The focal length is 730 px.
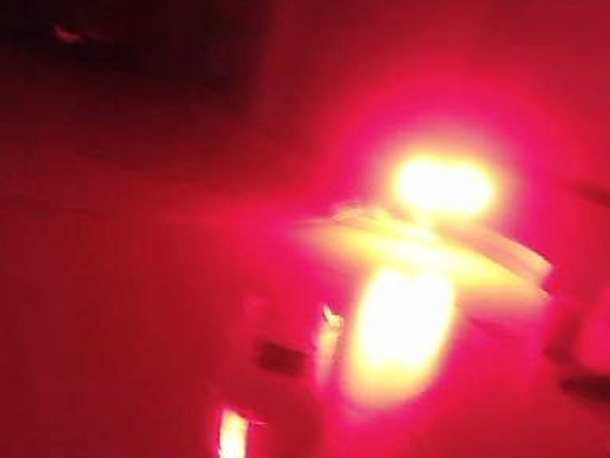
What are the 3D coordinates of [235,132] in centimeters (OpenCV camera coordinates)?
(-22.0, -30.4, 231.6)

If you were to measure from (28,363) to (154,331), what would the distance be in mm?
164

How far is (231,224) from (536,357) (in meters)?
0.597

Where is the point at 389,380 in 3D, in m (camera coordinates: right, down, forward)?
(0.103, 0.184, 0.879)

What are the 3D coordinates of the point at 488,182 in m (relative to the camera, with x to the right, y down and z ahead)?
(0.482, -0.122, 1.904)

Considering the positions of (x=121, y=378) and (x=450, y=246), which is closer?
(x=121, y=378)

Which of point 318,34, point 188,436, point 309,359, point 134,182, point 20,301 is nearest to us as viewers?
point 309,359

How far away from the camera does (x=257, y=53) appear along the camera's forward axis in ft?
9.499

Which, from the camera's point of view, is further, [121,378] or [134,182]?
[134,182]

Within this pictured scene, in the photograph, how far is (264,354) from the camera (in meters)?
0.413

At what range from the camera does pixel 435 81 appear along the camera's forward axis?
217.0cm

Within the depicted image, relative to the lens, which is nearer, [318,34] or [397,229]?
[397,229]

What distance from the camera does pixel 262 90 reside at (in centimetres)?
285.8

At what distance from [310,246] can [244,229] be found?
127 mm

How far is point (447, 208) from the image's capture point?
1.963 meters

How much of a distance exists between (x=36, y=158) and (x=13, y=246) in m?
0.503

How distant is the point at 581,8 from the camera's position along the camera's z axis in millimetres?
1752

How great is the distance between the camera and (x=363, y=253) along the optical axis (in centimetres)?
140.5

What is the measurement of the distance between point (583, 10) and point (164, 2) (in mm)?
1785

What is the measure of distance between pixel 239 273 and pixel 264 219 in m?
0.350

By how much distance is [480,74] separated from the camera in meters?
2.013

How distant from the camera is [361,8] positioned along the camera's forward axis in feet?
8.122

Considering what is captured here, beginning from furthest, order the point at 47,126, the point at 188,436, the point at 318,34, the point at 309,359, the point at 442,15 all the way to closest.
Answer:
the point at 318,34 → the point at 442,15 → the point at 47,126 → the point at 188,436 → the point at 309,359
